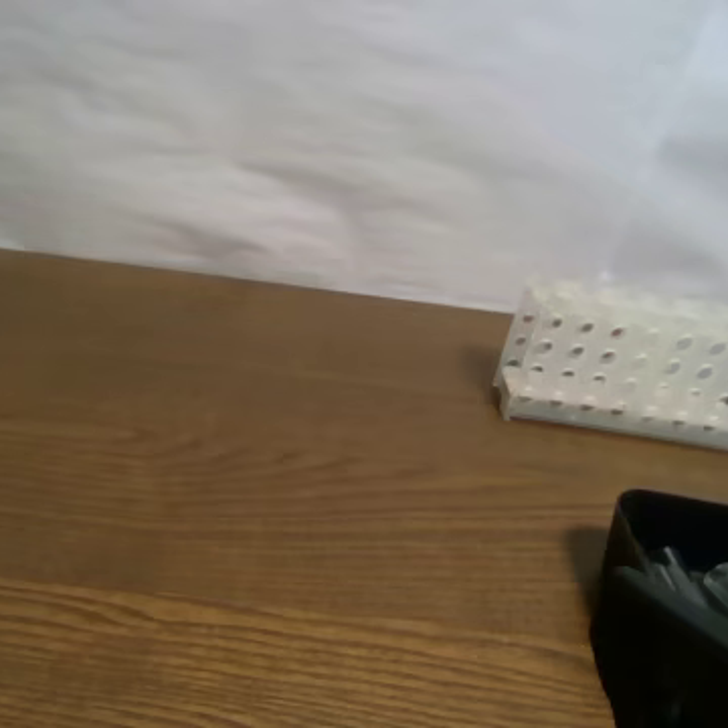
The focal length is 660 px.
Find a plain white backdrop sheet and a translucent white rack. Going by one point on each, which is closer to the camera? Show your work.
Plain white backdrop sheet: at (393, 148), depth ≈ 58.0 cm
Translucent white rack: at (631, 362), depth ≈ 45.2 cm
Comparison: 45.2 < 58.0
Closer to the camera: translucent white rack
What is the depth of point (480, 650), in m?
0.303
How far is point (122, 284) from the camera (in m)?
0.608
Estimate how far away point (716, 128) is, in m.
0.553
